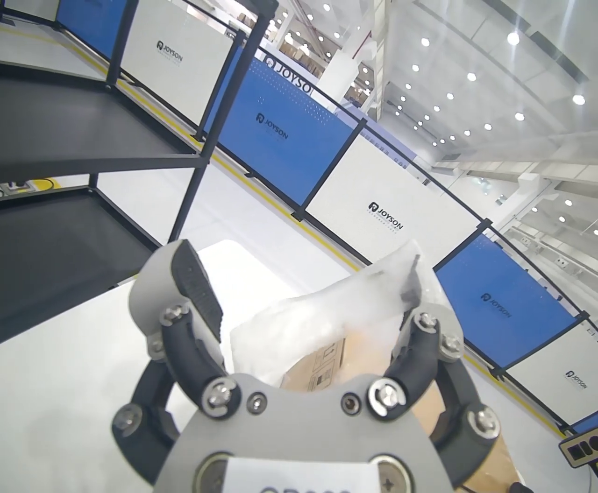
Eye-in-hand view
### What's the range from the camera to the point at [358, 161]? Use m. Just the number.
2.190

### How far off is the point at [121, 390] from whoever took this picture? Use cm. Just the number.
24.0

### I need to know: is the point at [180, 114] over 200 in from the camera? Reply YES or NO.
NO

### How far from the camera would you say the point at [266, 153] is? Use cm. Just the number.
239.3

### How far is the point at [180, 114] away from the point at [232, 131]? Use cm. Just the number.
67.4

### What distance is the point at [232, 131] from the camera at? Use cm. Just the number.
239.9

